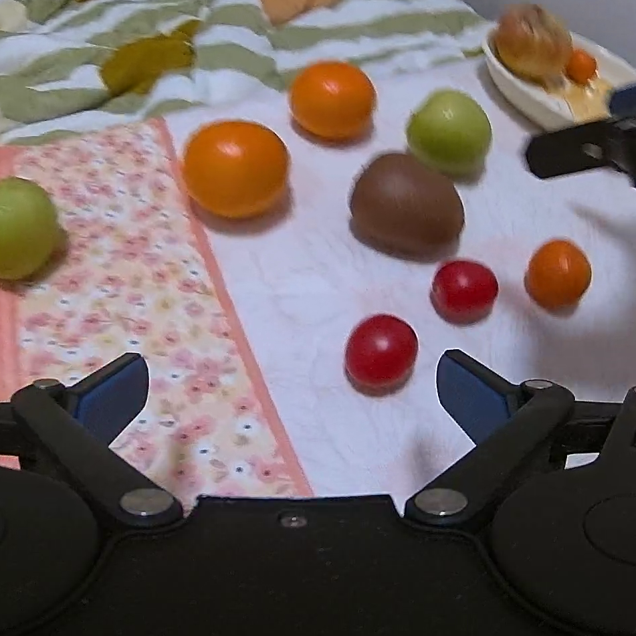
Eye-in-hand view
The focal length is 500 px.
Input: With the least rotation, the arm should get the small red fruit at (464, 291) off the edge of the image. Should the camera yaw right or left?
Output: left
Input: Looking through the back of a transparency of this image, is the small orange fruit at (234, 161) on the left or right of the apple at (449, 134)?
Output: right
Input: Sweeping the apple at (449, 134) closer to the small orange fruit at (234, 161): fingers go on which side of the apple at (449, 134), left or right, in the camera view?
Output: right
